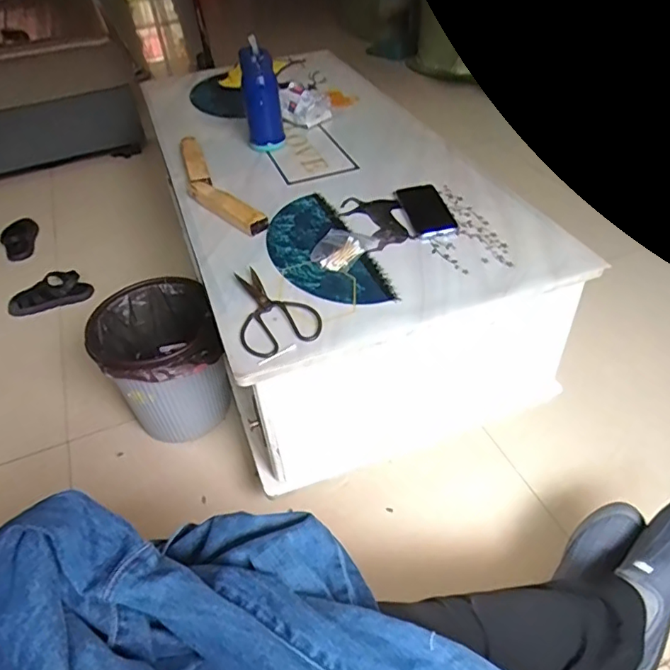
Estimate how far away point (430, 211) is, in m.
0.989
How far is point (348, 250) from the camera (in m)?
0.909
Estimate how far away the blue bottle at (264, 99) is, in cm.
116.1
